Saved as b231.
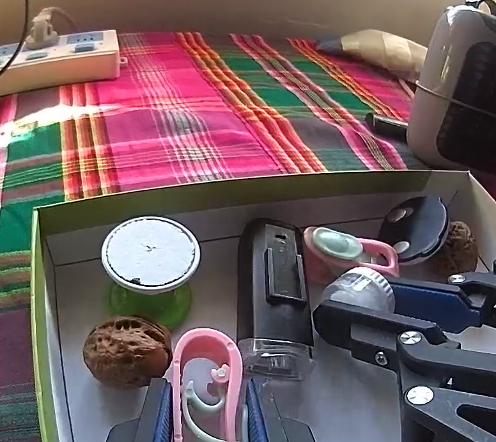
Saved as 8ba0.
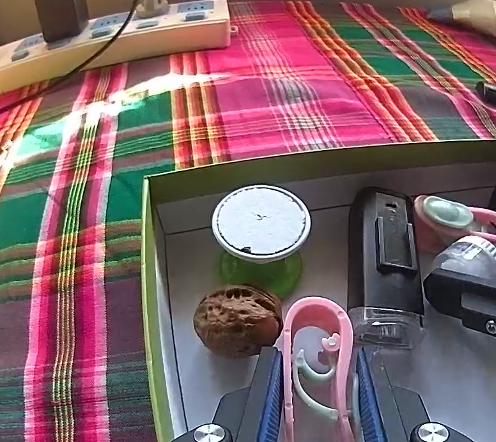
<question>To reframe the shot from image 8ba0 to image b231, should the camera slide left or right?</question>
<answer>Right</answer>
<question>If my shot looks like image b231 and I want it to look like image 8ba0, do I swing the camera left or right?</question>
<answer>Left</answer>
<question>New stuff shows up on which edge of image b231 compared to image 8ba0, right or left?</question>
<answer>Right</answer>
